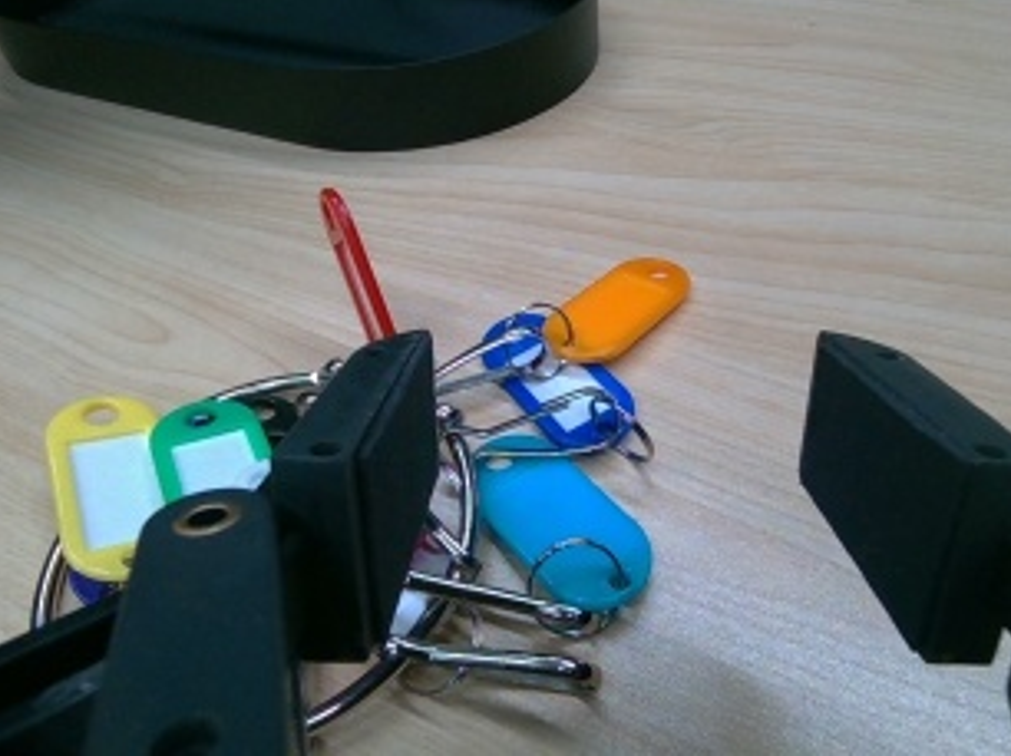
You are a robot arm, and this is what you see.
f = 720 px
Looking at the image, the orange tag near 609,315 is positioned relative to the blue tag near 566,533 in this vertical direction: up.
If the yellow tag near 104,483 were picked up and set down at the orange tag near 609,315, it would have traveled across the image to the right.
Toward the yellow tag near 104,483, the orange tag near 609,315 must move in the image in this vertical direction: down.
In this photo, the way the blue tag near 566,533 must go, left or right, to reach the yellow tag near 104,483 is left.
